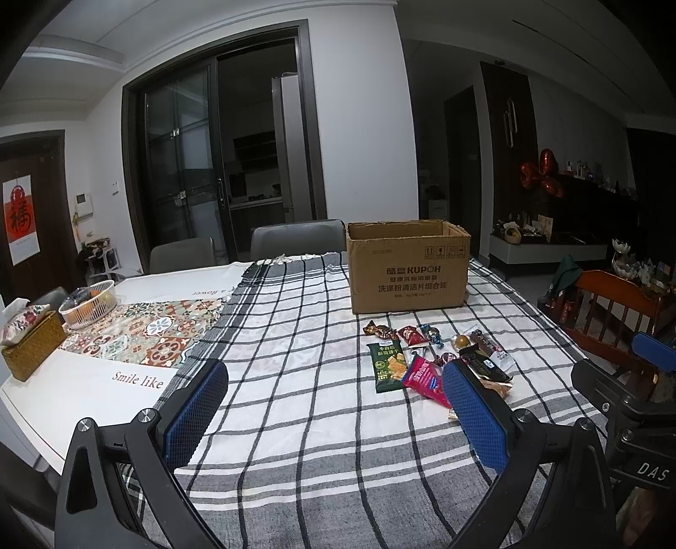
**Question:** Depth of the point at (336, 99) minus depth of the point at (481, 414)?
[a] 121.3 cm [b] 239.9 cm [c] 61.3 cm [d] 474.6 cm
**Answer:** a

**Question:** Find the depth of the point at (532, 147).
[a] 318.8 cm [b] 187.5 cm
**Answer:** b

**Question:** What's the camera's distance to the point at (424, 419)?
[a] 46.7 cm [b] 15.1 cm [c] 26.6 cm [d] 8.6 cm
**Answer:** c

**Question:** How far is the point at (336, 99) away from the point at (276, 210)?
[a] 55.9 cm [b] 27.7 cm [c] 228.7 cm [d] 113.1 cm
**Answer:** c

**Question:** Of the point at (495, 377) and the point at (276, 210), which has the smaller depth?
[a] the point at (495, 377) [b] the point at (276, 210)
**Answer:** a

